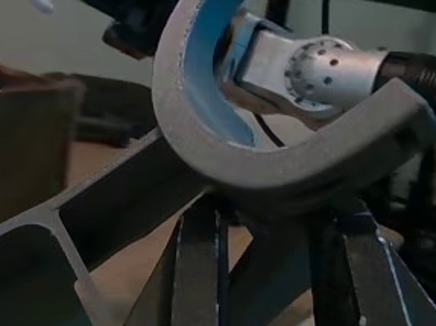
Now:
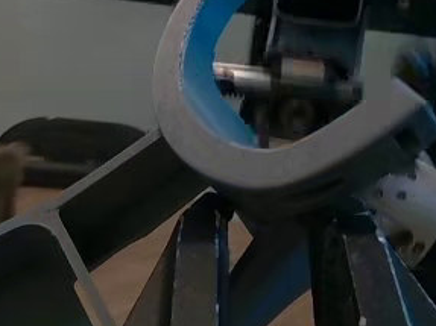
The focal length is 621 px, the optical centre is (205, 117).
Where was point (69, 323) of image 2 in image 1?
on the gripper
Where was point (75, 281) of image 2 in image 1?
on the gripper
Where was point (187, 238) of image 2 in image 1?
on the gripper
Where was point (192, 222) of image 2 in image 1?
on the gripper
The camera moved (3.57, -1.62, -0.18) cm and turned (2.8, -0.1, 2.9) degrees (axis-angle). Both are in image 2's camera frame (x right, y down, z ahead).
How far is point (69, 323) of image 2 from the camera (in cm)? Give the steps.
Match in image 1: it moves with the camera, so can't triangulate
Depth by eye ≈ 13.3 cm
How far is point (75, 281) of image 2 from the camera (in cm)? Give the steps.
Match in image 1: it moves with the camera, so can't triangulate
Depth by eye ≈ 13.2 cm
